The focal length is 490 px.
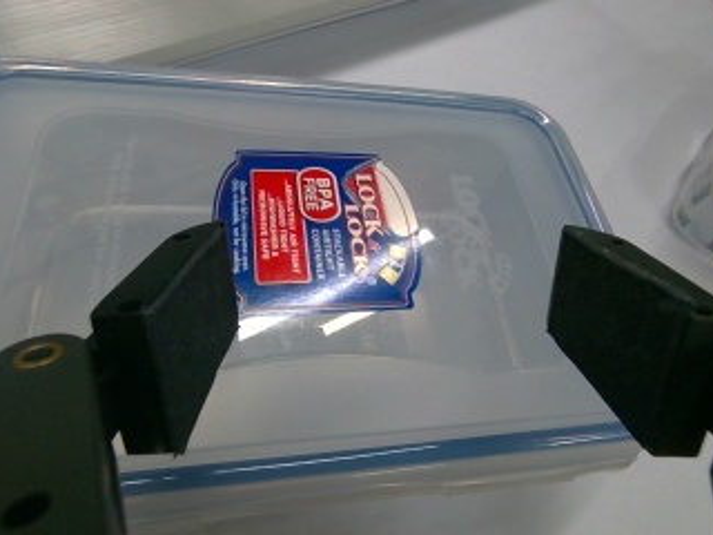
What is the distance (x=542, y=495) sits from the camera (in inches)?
6.75

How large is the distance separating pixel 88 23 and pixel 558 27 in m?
0.303

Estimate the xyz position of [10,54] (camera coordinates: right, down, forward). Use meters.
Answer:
(-0.155, -0.095, 0.216)

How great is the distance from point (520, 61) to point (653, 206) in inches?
4.99

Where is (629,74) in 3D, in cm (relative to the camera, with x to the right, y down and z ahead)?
(19.1, -13.5, 33.3)

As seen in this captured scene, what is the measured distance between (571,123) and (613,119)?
0.035 m

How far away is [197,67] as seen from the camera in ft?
0.824

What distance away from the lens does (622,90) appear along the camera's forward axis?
32.2cm

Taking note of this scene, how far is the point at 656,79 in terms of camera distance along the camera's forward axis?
1.109 feet

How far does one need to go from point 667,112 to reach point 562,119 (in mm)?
87

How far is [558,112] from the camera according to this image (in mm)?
295

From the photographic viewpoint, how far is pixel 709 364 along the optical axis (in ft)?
0.246

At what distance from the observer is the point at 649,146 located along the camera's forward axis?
0.969 feet

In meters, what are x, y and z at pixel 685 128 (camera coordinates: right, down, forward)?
(0.216, -0.092, 0.314)

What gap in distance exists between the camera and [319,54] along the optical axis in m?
0.278

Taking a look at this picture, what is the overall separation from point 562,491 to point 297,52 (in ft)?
0.826

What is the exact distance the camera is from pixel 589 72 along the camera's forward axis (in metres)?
0.325

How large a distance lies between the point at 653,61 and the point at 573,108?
109 millimetres
